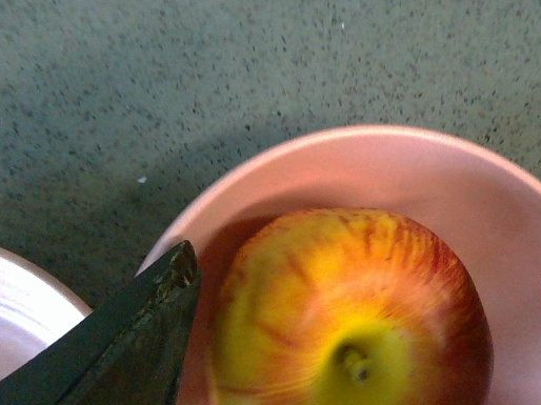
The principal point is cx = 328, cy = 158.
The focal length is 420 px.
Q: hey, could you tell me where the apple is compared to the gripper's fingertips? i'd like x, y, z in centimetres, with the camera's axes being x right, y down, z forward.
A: [-0.5, 1.1, -1.2]
